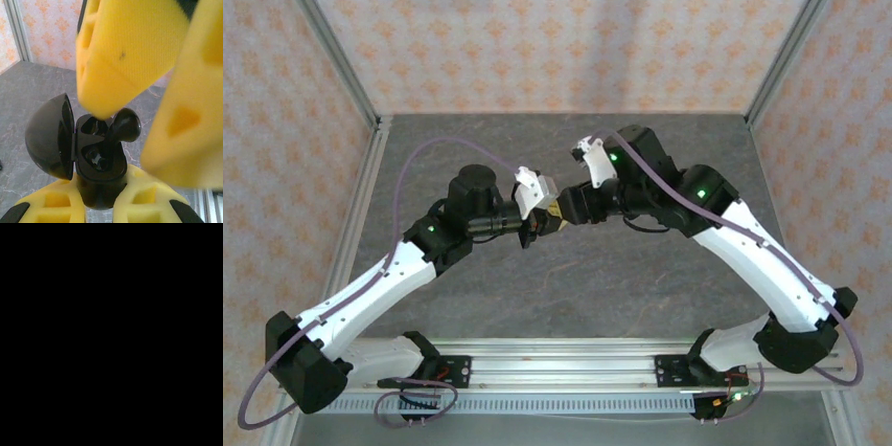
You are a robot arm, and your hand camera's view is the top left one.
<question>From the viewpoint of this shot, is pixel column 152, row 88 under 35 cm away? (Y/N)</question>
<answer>N</answer>
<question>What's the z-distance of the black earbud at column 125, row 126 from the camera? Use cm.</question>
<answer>approximately 7.6 cm</answer>
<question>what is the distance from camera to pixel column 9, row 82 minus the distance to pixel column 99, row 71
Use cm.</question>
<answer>approximately 58.2 cm</answer>
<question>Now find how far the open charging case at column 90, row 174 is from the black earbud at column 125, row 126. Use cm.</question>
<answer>approximately 2.4 cm</answer>
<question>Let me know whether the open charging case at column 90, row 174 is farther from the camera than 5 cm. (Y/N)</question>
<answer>Y</answer>
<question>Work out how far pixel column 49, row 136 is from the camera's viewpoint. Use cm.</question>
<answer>approximately 6.9 cm</answer>
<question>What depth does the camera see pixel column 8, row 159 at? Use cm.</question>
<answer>approximately 41.7 cm</answer>
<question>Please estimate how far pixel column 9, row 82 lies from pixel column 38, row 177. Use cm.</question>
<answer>approximately 41.9 cm</answer>
